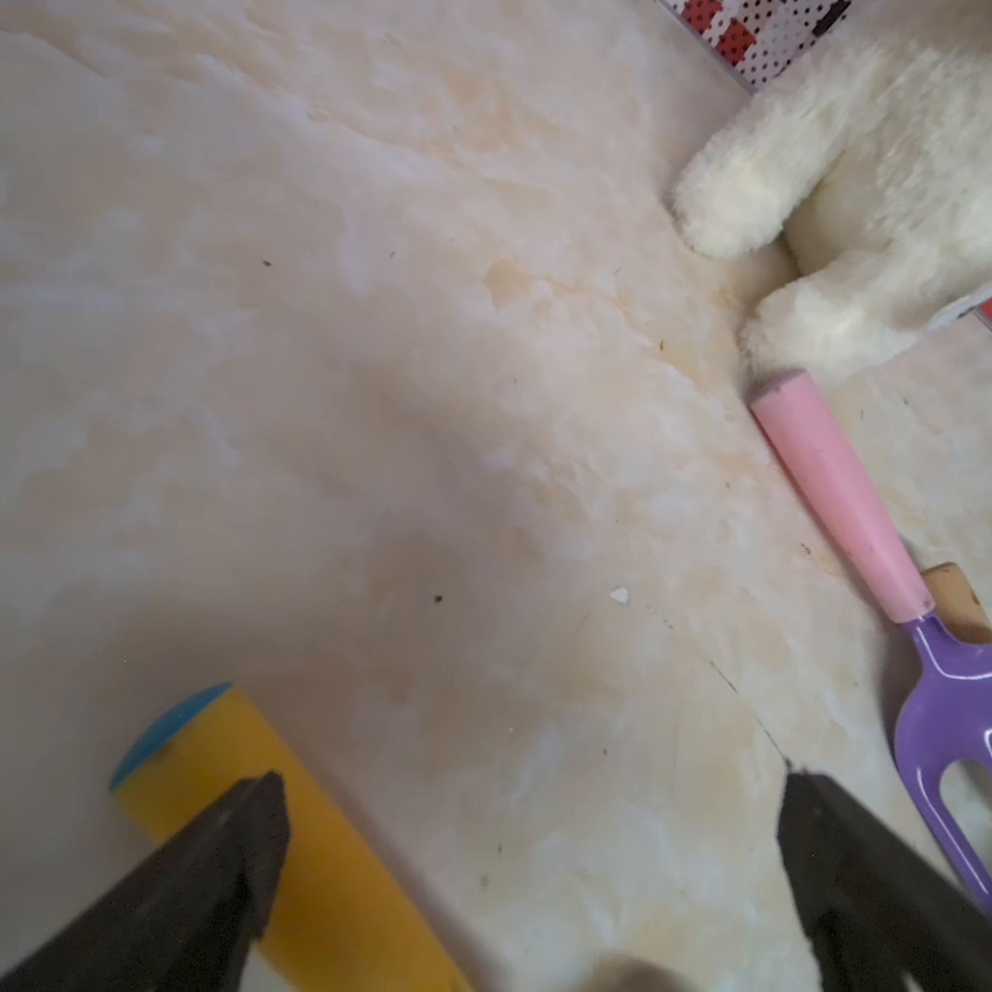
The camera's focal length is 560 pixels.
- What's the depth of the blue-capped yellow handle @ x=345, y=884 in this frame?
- ~111 millimetres.
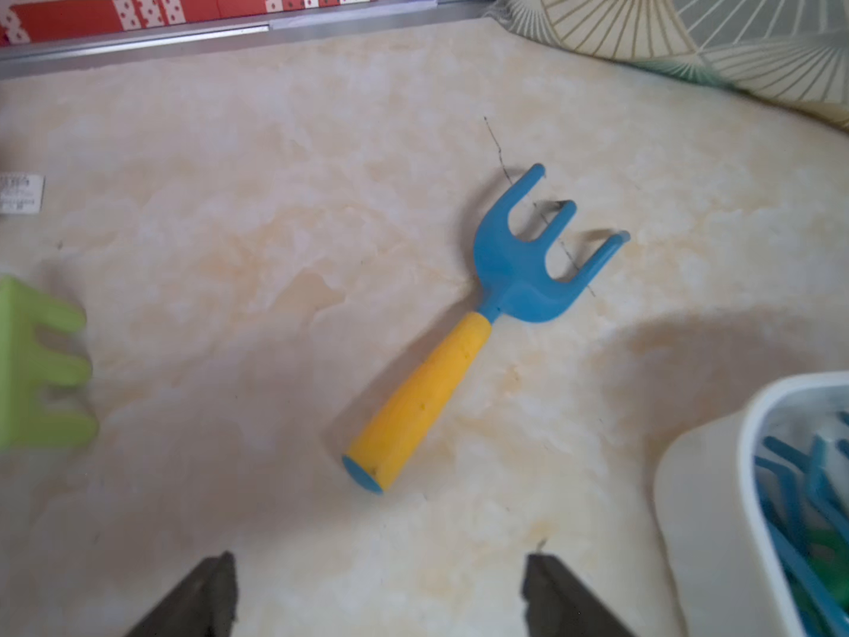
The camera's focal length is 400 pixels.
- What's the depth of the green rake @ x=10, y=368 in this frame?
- ~170 millimetres.
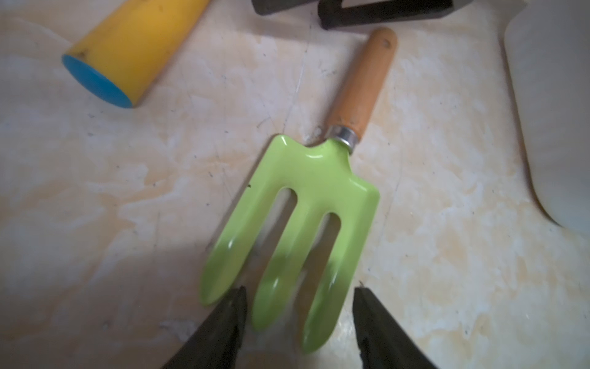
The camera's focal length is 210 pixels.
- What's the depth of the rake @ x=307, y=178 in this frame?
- ~120 millimetres.
